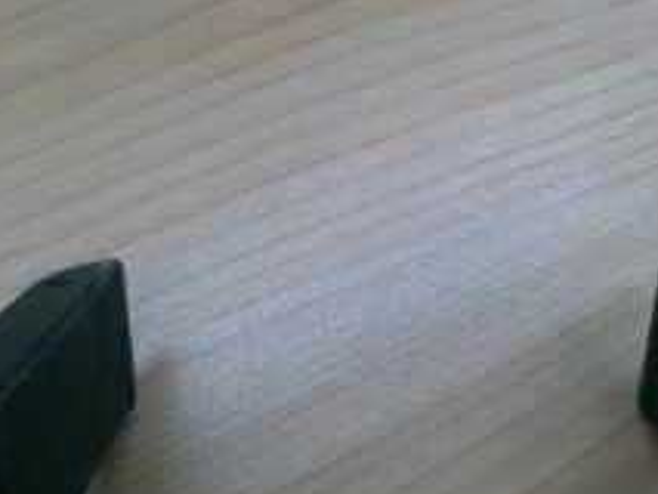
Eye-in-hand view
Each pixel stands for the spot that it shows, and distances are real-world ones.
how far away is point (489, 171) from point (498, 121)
approx 1.2 centimetres
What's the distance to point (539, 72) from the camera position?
Close to 13.7 centimetres.
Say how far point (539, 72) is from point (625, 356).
Best guess: 6.1 centimetres.
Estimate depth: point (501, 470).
Depth: 9.8 centimetres.
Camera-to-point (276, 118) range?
Looks like 13.0 centimetres.
